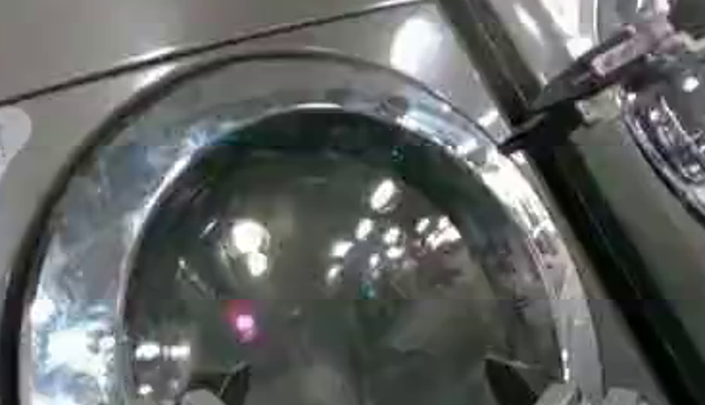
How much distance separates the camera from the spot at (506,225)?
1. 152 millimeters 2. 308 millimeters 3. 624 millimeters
3
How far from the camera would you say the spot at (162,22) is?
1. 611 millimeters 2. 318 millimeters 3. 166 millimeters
1
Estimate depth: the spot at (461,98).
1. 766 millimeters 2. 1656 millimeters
1
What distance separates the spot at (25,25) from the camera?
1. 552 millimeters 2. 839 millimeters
1
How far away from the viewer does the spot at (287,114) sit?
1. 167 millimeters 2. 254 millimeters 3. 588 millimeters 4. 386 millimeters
3
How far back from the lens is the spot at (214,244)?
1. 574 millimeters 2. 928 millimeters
1
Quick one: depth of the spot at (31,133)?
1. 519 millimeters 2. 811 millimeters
1
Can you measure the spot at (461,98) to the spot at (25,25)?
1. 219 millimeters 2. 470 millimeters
2
